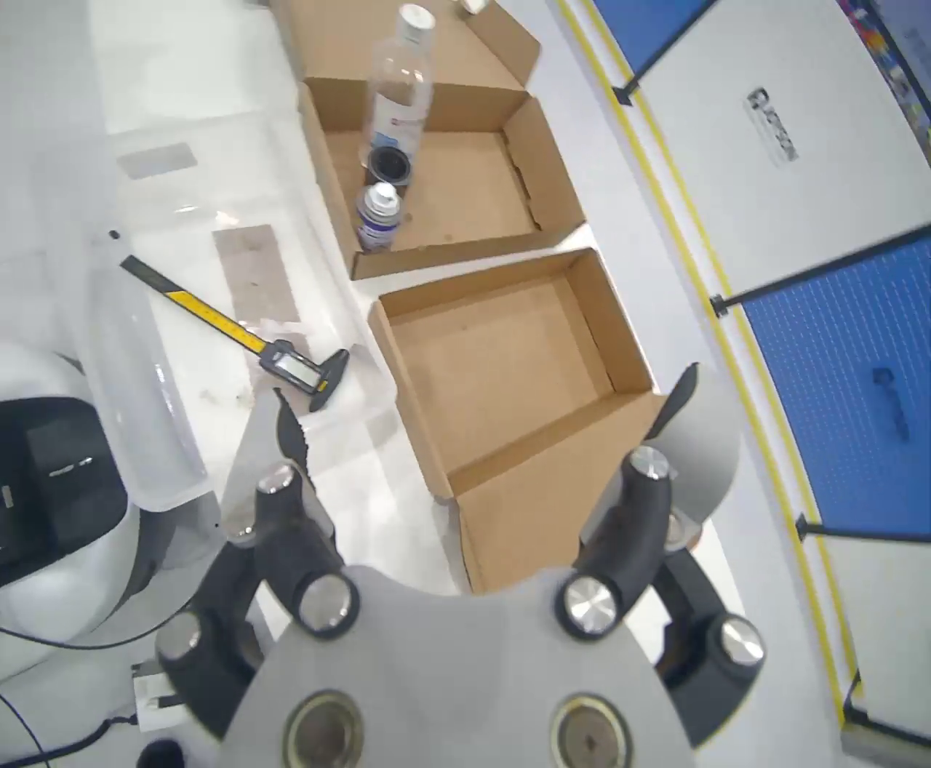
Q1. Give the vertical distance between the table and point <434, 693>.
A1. roughly 13.4 inches

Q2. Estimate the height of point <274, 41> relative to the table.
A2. roughly 0.0 inches

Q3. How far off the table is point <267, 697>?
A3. roughly 13.1 inches

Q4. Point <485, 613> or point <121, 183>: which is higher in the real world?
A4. point <485, 613>

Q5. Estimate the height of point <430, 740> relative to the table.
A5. roughly 13.6 inches

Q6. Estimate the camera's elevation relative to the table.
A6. roughly 15.5 inches

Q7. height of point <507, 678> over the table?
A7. roughly 13.5 inches

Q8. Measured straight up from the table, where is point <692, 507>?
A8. roughly 13.2 inches

